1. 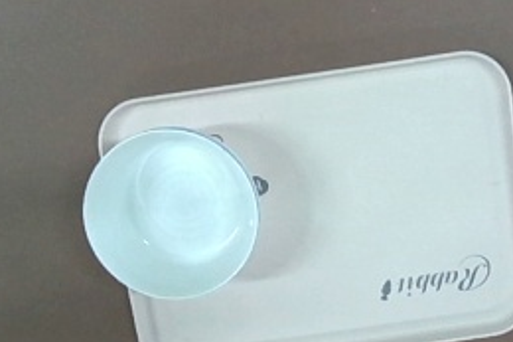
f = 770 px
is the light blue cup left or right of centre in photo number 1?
Left.
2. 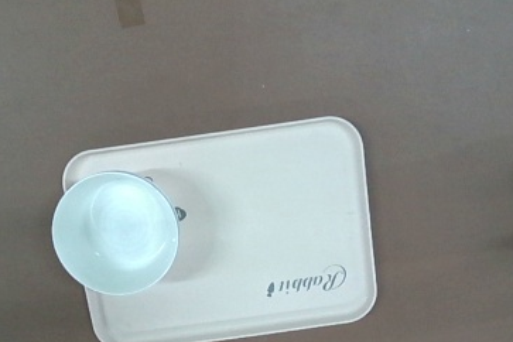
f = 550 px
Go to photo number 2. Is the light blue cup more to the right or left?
Left.
